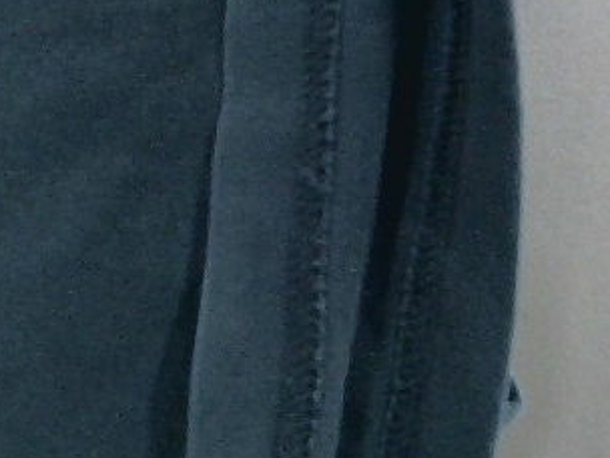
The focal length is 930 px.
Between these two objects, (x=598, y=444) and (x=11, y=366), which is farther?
(x=598, y=444)

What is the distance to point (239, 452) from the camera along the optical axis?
172mm

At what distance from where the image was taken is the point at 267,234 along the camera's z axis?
169 mm

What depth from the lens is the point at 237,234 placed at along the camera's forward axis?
0.170m

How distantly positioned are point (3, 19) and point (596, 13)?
0.385 feet

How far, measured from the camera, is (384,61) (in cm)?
17.0

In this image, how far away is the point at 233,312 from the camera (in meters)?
0.170

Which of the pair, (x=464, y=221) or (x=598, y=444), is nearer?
(x=464, y=221)

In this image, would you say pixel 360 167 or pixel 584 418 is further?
pixel 584 418

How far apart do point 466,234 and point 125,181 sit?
6.3 cm

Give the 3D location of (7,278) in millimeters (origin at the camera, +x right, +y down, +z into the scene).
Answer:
(-53, 9, 165)

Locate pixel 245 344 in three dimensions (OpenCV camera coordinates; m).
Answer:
(-0.011, 0.021, 0.170)

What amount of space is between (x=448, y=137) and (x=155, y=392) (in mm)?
71

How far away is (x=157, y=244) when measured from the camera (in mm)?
169

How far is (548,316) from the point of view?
0.629ft

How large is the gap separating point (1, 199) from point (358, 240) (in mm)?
64

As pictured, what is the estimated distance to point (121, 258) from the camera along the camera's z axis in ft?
0.552

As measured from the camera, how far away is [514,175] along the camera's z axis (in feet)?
0.559

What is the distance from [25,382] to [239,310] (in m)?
0.041

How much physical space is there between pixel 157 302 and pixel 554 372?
83mm

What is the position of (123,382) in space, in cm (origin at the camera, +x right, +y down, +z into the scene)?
(-3.3, 2.8, 17.0)
